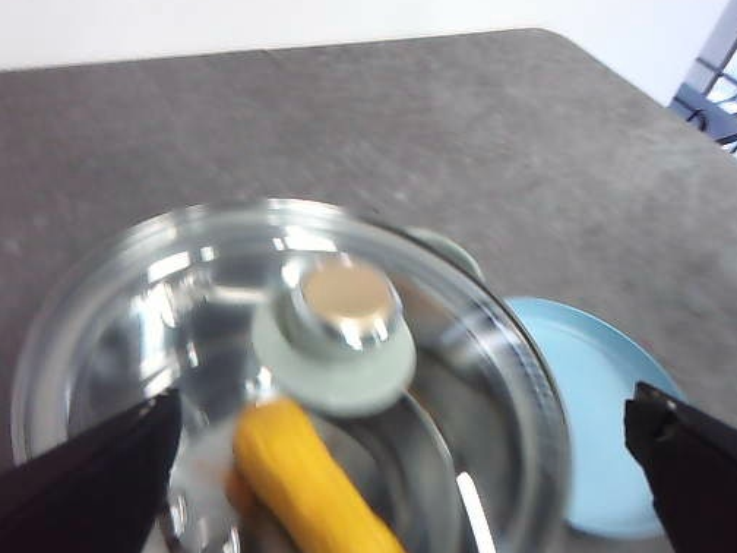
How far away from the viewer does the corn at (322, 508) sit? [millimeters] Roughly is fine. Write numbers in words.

Three hundred nineteen millimetres.

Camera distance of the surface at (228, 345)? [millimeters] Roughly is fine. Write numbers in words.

Three hundred seventy-six millimetres.

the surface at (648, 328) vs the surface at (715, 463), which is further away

The surface at (648, 328).

